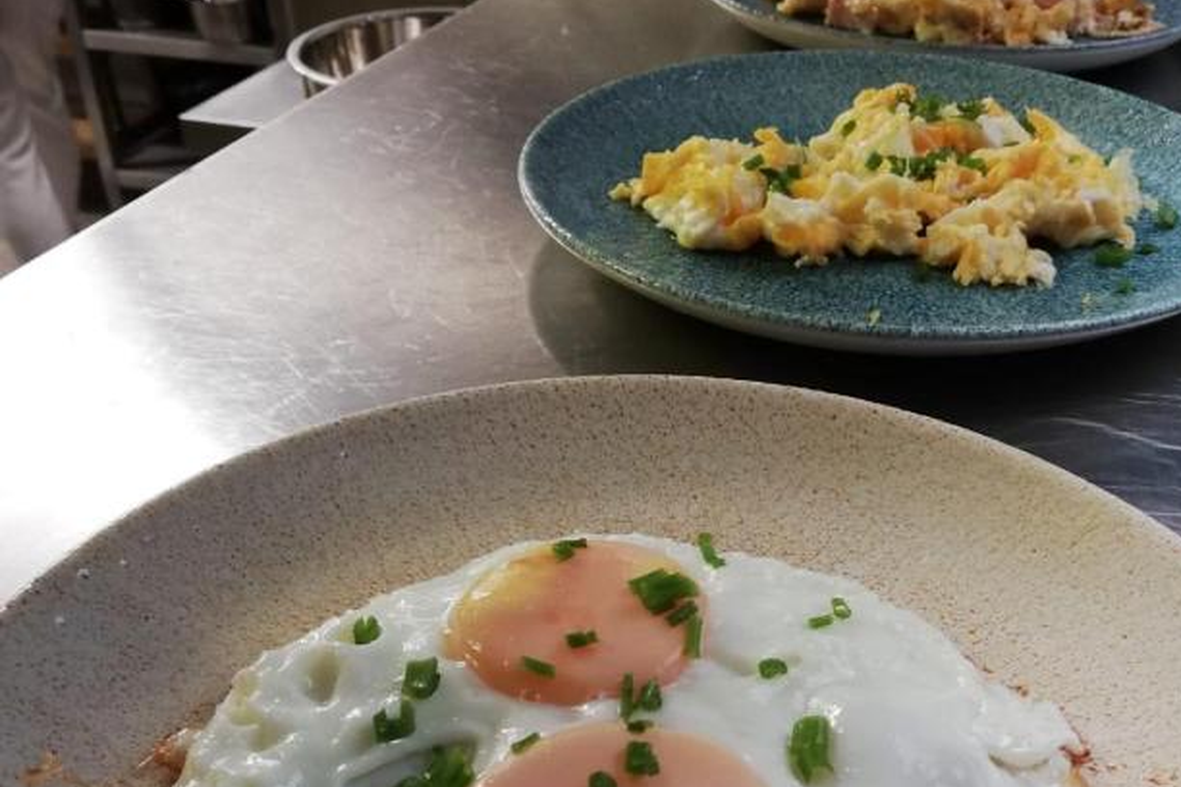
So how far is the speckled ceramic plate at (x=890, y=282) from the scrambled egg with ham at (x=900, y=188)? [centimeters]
4

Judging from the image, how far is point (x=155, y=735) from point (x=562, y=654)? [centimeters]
11

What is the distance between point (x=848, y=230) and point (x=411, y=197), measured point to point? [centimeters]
19

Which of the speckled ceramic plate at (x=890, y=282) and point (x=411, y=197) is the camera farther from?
point (x=411, y=197)

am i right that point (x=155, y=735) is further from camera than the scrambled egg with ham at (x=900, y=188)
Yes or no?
no

